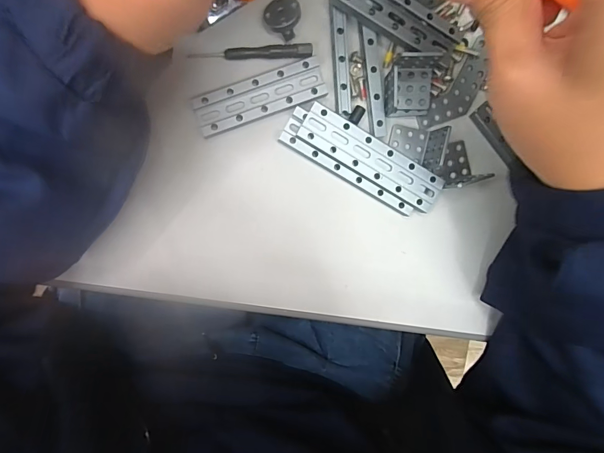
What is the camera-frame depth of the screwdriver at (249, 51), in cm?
22.5
